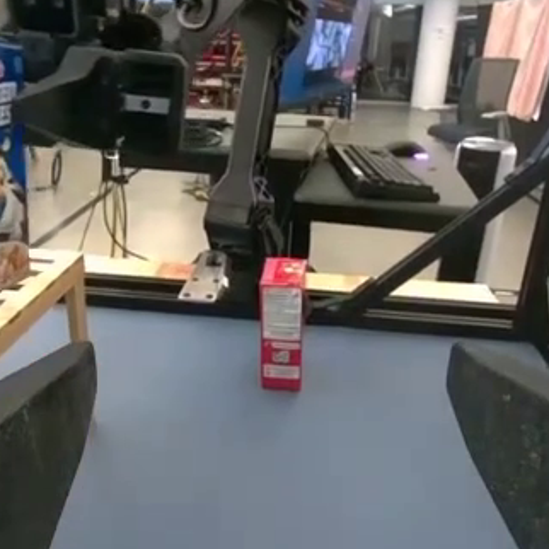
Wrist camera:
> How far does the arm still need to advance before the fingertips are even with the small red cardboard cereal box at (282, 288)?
0.394 metres
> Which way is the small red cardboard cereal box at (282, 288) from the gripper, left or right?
right
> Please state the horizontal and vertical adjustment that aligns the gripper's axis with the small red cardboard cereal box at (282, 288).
0.043 metres right, 0.142 metres down
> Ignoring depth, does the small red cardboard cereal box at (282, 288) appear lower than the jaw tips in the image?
no
